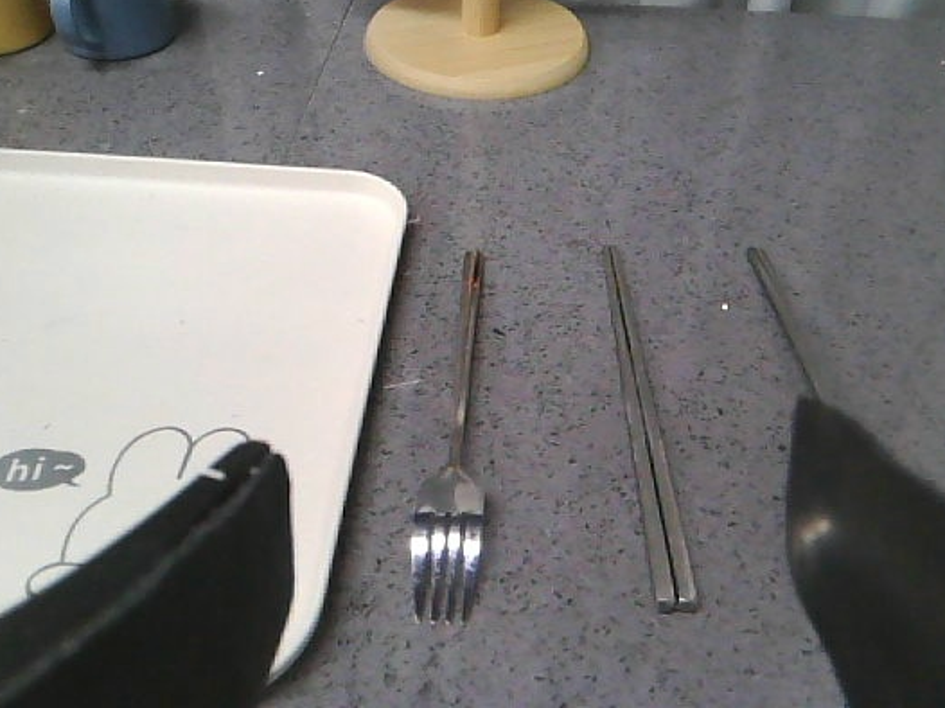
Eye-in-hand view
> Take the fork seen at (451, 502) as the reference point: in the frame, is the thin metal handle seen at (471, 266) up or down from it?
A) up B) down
A
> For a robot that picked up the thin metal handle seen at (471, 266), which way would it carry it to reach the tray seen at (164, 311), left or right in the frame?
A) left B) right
A
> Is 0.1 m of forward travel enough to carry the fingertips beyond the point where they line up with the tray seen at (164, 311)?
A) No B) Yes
A
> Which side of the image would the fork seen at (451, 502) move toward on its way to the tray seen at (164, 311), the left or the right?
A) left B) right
A
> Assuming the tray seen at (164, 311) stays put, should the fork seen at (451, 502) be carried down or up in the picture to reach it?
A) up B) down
A
